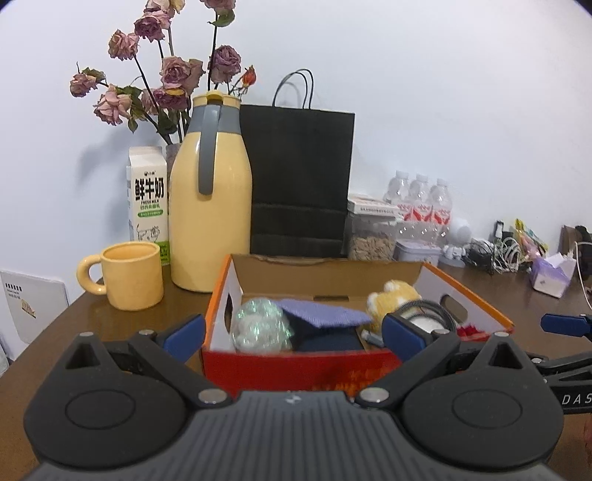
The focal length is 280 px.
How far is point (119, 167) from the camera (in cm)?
58.7
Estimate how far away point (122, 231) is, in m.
0.63
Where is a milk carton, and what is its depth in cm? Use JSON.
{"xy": [147, 167], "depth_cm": 44.1}
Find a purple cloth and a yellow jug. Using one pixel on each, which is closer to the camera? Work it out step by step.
Purple cloth: pixel (317, 314), depth ~ 28.5 cm
Yellow jug: pixel (210, 186), depth ~ 36.3 cm
Comparison: 28.5 < 36.3
Closer to the camera: purple cloth
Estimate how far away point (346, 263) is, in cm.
42.3
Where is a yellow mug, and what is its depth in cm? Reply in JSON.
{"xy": [132, 271], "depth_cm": 32.7}
